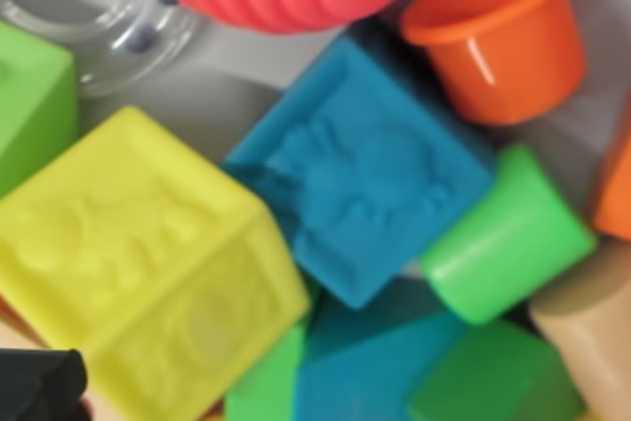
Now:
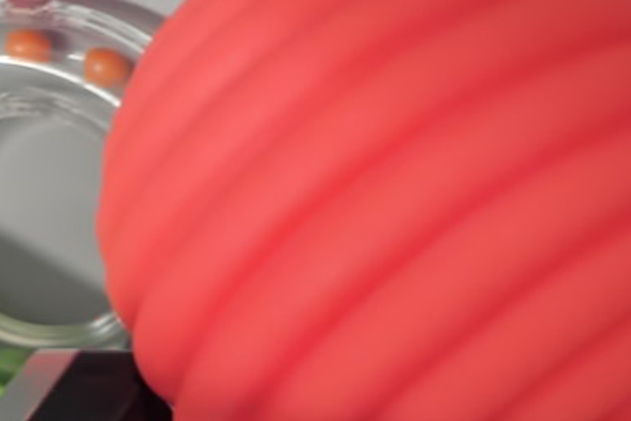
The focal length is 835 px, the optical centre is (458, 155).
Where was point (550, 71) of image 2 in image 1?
out of view
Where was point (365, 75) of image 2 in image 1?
out of view
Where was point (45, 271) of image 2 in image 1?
out of view
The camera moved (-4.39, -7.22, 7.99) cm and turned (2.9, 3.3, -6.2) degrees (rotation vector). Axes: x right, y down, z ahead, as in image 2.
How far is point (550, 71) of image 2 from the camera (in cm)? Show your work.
In image 1: out of view, so can't triangulate
Estimated depth ≈ 7.7 cm
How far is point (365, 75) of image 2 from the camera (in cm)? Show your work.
In image 1: out of view, so can't triangulate
Estimated depth ≈ 7.4 cm
